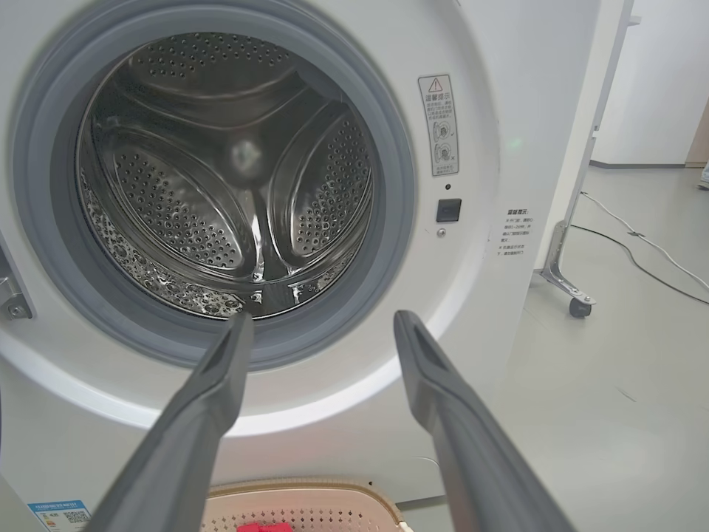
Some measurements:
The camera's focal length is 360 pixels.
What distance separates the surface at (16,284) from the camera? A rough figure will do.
about 25 centimeters
